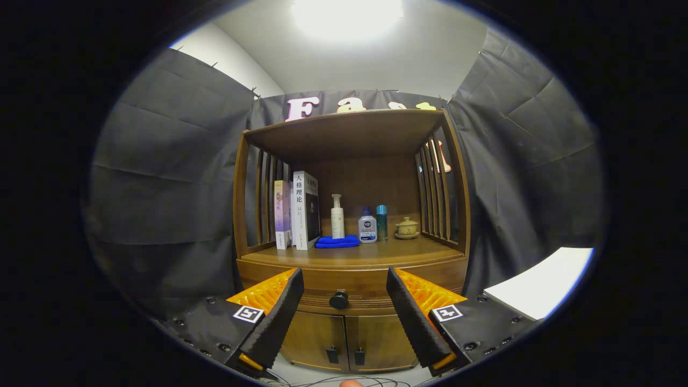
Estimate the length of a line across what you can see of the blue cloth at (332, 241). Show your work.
Physical size: about 13.1 cm
Edge pixels: (316, 243), (358, 240)
Apparent size = sqrt((358 - 316)^2 + (243 - 240)^2) = 42 px
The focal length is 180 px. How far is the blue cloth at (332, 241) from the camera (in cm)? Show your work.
Distance = focal length * physical size / apparent size = 180 * 13.1 / 42 = 56.1 cm
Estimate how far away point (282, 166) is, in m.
0.663
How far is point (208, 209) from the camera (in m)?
0.733
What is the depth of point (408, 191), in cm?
68.7
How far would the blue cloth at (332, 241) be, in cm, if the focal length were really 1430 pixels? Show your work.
Distance = focal length * physical size / apparent size = 1430 * 13.1 / 42 = 446.0 cm
